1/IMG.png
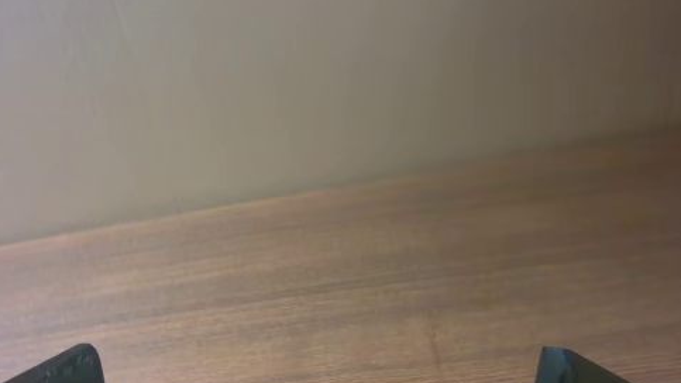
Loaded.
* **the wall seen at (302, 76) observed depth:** 23.4 inches
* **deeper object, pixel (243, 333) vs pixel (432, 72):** pixel (432, 72)
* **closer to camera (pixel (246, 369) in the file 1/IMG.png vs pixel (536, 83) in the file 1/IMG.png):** pixel (246, 369) in the file 1/IMG.png
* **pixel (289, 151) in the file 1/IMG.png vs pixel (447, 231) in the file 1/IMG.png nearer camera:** pixel (447, 231) in the file 1/IMG.png
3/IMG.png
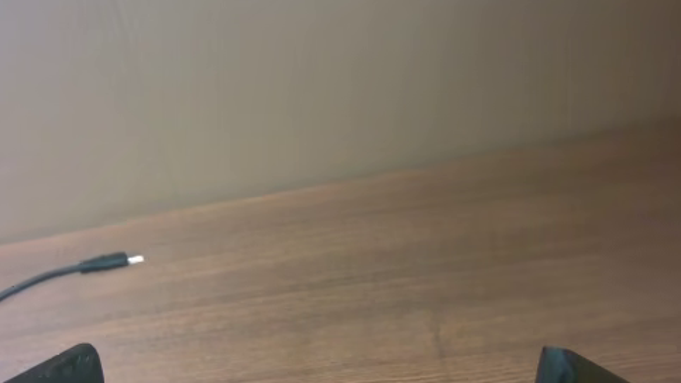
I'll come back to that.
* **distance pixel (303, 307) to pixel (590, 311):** 9.0 inches
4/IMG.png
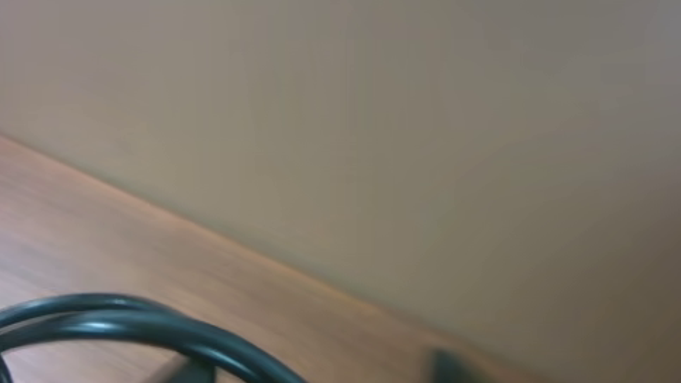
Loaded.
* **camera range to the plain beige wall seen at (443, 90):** 22.5 inches
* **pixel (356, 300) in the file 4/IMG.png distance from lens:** 28.3 inches
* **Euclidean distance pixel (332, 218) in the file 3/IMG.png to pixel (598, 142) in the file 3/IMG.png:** 14.4 inches
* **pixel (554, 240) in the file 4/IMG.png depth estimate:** 24.0 inches
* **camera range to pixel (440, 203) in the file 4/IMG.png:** 25.0 inches
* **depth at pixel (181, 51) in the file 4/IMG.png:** 25.7 inches
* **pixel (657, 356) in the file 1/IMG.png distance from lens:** 12.0 inches
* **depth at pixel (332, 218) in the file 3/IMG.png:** 21.5 inches
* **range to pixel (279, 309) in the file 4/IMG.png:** 25.9 inches
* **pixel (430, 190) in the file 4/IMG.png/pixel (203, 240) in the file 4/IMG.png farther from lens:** pixel (203, 240) in the file 4/IMG.png
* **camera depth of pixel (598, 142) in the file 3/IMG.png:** 23.9 inches
